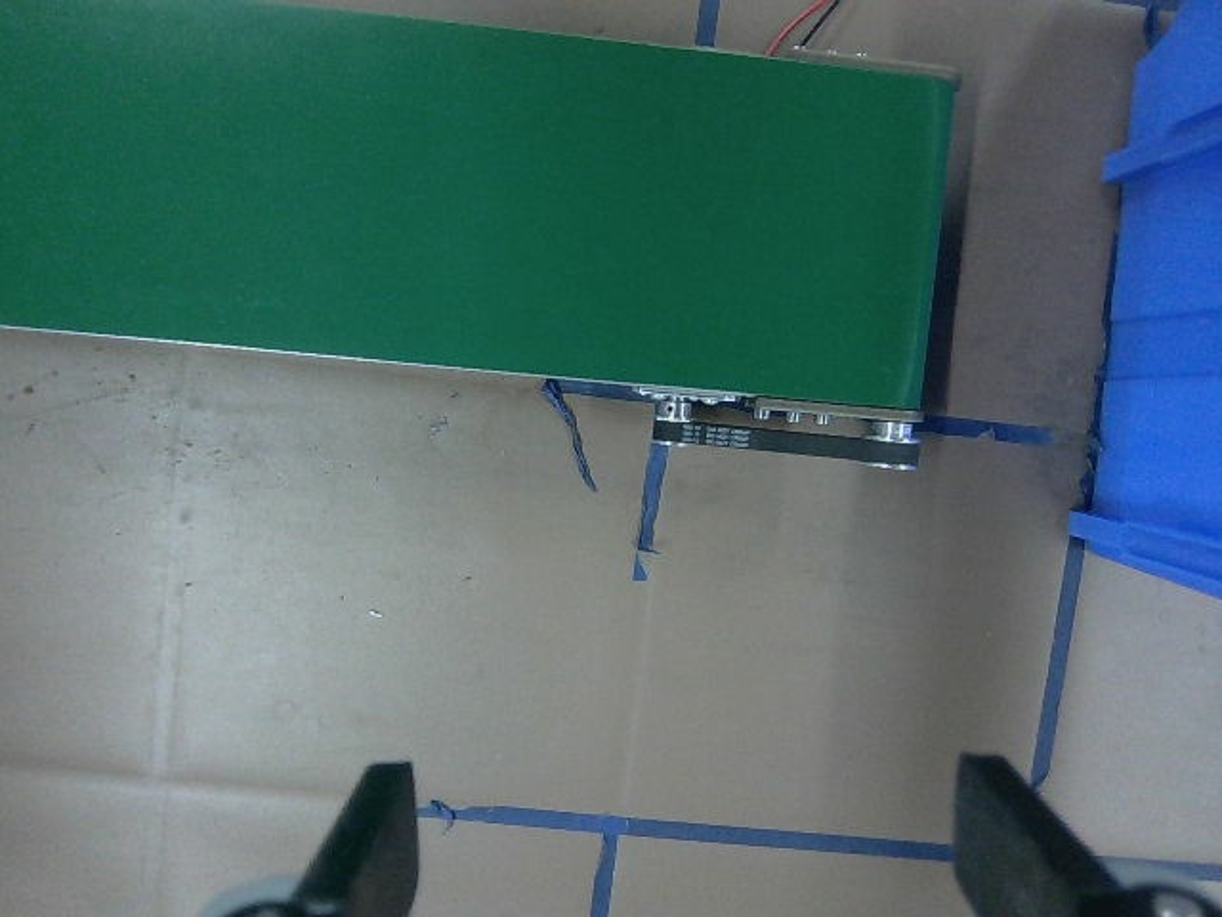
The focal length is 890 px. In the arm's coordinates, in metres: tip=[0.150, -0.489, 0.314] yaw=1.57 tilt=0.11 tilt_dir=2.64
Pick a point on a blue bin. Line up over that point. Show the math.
Blue bin: at (1152, 520)
Spot straight below the gripper: (608, 556)
Gap right in the picture ≈ 0.260 m
Gap up in the picture ≈ 0.019 m
Picture right, in the arm's axes = (cos(yaw), sin(yaw)) = (cos(1.57), sin(1.57)) = (0.001, 1.000)
Picture up, in the arm's axes = (-sin(yaw), cos(yaw)) = (-1.000, 0.001)
Move = gap right × picture right + gap up × picture up = 0.260 × (0.001, 1.000) + 0.019 × (-1.000, 0.001) = (-0.019, 0.260) m
Target = tip + move = (0.150, -0.489) + (-0.019, 0.260) = (0.131, -0.229) m
Distance to move = √((-0.019)² + 0.260²) = 0.261 m
Lined up before moving (within 0.02 m)? 0.261 ≥ 0.02, so no
